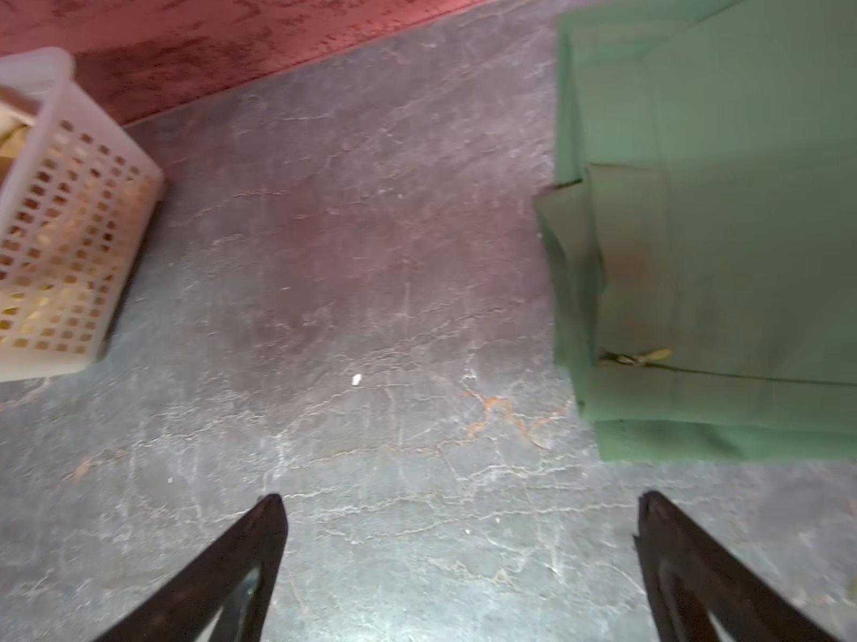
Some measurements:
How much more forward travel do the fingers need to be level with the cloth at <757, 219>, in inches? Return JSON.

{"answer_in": 4.1}

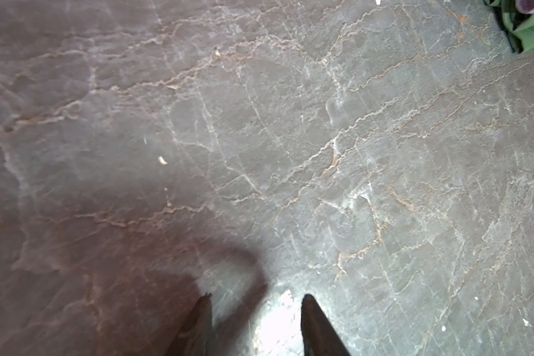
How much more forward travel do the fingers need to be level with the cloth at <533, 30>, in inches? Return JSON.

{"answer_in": 7.3}

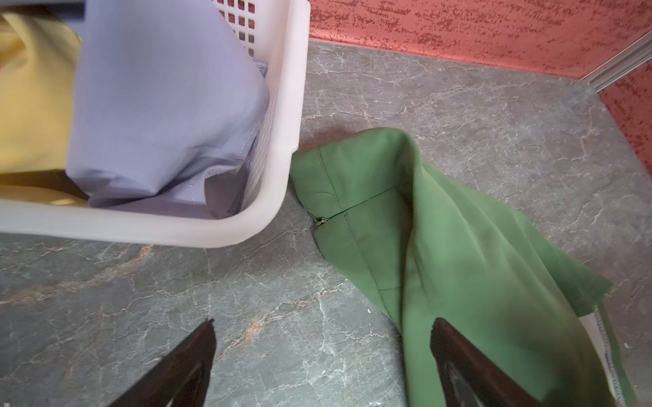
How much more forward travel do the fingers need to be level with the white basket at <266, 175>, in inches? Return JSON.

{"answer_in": 2.6}

